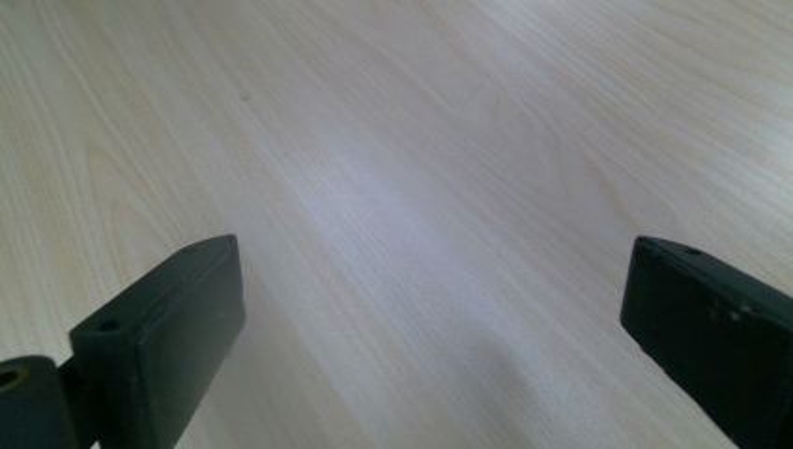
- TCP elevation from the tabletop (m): 0.060
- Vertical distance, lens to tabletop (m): 0.165
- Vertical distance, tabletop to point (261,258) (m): 0.000
